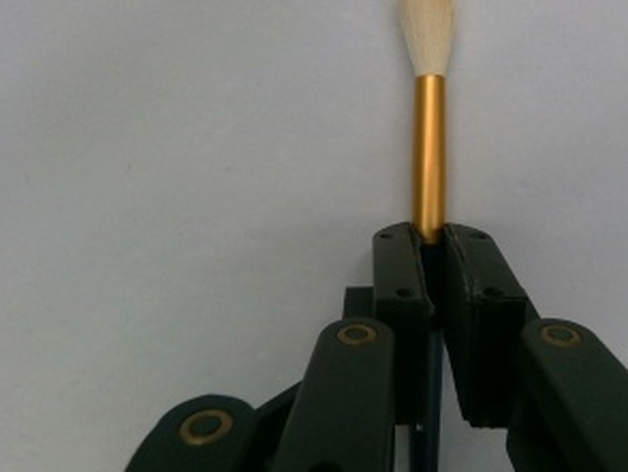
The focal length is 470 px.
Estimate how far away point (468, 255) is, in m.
0.082
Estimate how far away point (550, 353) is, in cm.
6.7
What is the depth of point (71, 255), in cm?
11.0
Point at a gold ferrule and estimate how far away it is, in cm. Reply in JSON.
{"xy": [430, 82], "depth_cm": 9.9}
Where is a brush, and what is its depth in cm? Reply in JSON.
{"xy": [430, 24], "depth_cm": 9.8}
